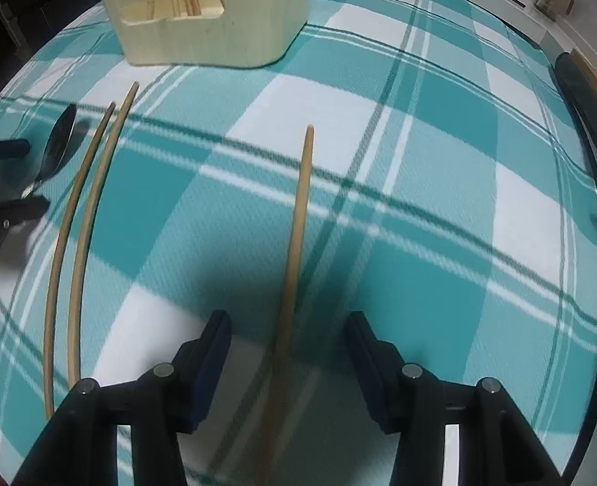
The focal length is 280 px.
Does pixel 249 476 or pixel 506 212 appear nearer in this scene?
pixel 249 476

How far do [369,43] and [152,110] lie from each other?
0.196 m

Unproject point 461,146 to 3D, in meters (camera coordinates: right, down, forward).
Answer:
(0.115, -0.068, 0.164)

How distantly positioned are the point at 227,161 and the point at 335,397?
0.444 feet

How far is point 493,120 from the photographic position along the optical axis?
0.178m

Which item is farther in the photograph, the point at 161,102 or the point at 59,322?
the point at 161,102

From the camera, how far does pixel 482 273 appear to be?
0.440ft

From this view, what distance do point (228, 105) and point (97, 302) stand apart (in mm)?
146

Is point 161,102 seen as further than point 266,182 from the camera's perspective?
Yes

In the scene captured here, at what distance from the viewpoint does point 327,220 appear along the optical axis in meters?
0.141

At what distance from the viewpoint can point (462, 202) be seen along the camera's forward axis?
5.86 inches

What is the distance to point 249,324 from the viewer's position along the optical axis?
0.402ft

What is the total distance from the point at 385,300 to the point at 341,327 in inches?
0.99

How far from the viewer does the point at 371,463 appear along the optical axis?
101 millimetres

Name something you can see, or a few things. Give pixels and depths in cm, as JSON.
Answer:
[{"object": "single chopstick", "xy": [298, 223], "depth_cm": 14.0}]

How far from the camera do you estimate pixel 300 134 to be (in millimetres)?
159

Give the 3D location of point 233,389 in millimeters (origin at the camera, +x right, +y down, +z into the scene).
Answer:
(-29, 67, 112)

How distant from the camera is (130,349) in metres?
0.114
